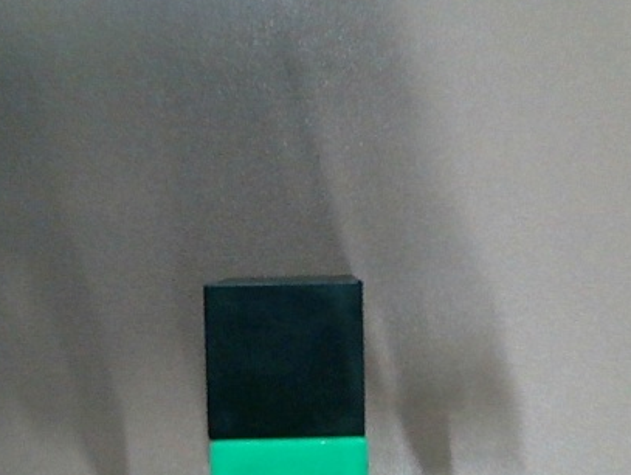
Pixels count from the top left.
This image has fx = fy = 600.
In this image, the depth of the spot at (95, 42) is roughly 6.8 inches.
In this photo, of the spot at (157, 331) and the black cube seen at (284, 356), the one closer to the camera is the black cube seen at (284, 356).
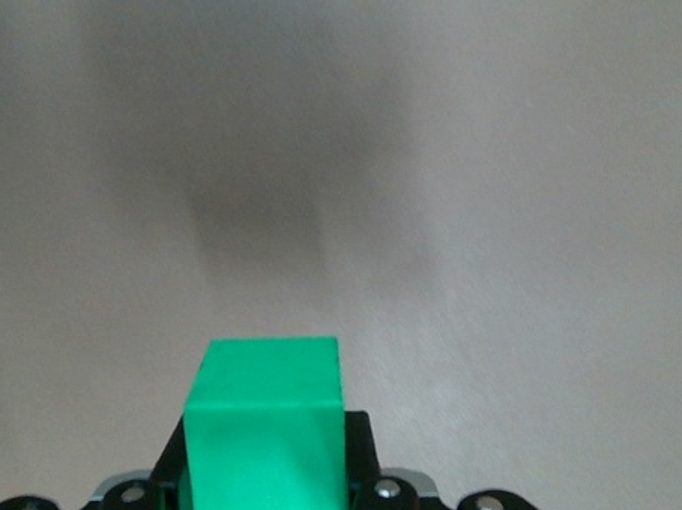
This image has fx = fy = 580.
In this image, the depth of the green cube seen at (266, 452) is roughly 4.9 inches.
